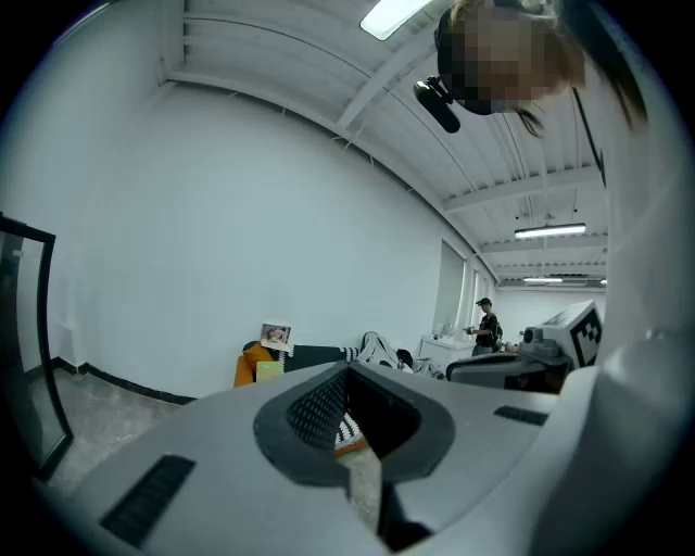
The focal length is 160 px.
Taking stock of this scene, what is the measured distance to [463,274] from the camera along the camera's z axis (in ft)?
10.345

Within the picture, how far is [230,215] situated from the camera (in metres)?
0.988

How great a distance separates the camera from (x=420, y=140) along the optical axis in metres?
1.388

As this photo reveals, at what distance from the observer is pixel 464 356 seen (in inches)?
81.35

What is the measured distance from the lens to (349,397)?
97mm

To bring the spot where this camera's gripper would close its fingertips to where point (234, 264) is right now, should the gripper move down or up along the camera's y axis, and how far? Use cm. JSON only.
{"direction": "up", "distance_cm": 15.8}

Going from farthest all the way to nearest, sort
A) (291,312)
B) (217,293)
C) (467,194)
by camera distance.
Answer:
1. (467,194)
2. (291,312)
3. (217,293)

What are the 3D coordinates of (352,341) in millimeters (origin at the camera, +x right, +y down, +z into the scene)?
(48, 603, 1528)

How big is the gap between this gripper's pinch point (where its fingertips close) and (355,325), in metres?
1.492

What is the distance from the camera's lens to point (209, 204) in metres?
0.898

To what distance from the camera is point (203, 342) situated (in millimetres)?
885

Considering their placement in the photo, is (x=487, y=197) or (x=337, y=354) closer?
(x=337, y=354)

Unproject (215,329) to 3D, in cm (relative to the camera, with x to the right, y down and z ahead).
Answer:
(-91.9, 35.1, 93.7)

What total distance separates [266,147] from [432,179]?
6.737 feet

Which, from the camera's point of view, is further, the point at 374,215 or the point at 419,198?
the point at 419,198

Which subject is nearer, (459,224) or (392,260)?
(392,260)

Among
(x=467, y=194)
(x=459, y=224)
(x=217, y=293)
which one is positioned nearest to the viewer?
(x=217, y=293)

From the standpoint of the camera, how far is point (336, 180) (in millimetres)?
1435

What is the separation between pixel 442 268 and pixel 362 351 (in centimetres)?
204.8

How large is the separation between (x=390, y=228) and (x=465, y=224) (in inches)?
79.50

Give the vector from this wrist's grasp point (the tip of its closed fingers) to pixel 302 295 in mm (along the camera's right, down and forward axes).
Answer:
(-367, 80, 1170)

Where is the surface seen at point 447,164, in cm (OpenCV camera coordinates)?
(123.9, -141.9, 159.0)

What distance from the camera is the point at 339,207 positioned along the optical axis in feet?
4.766

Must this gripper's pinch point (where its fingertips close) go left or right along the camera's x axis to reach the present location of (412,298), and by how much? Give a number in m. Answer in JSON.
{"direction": "right", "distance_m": 0.817}

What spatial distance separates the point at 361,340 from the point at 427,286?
4.201ft

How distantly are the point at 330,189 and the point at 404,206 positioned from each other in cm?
104.9

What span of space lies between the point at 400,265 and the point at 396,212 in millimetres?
655
